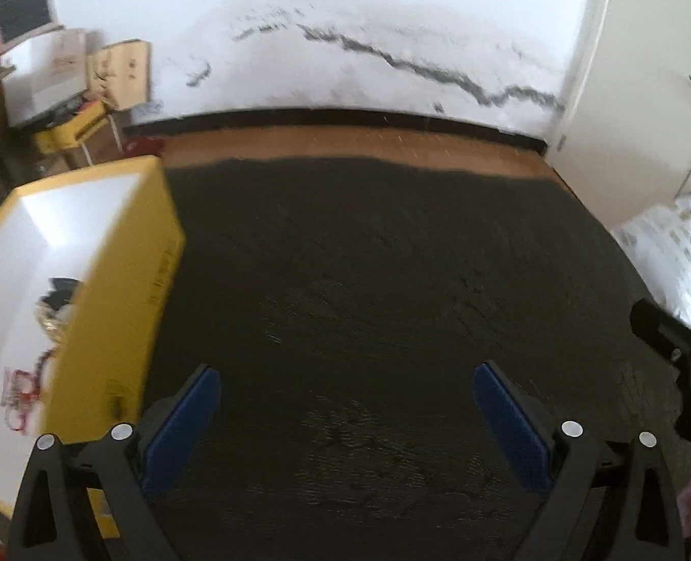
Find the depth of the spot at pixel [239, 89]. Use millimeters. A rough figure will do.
Approx. 1274 millimeters.

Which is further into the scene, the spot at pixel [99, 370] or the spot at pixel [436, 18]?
The spot at pixel [436, 18].

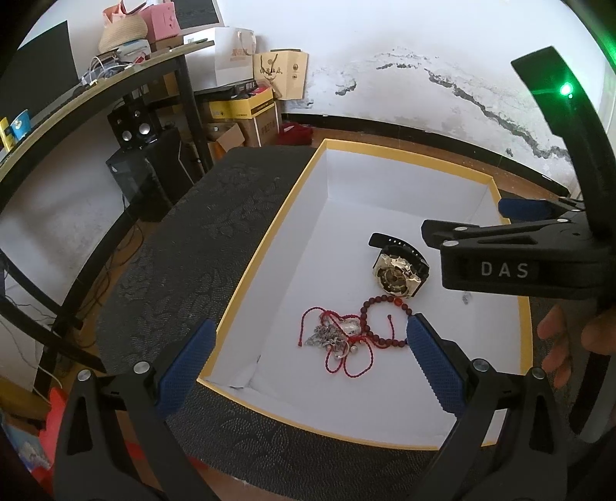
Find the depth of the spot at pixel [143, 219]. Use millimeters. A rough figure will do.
Approx. 1046 millimeters.

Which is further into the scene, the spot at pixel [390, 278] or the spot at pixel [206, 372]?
The spot at pixel [390, 278].

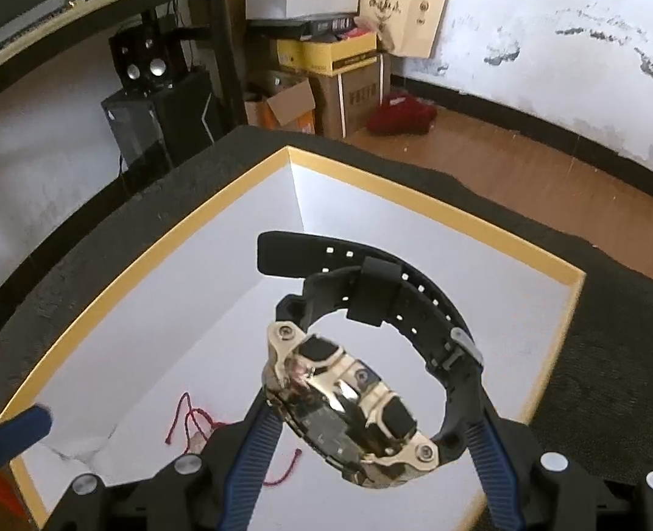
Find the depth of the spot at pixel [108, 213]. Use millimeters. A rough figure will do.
Approx. 1250 millimeters.

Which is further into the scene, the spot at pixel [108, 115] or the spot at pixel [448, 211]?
The spot at pixel [108, 115].

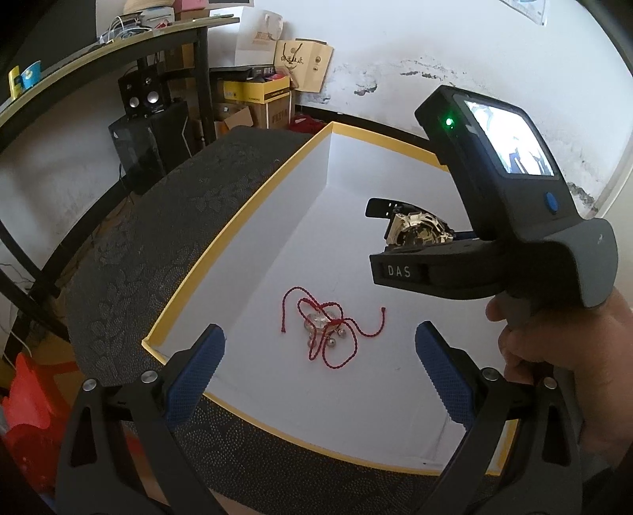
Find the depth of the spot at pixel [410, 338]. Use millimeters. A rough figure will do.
Approx. 232 millimeters.

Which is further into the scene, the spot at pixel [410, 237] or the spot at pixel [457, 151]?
The spot at pixel [410, 237].

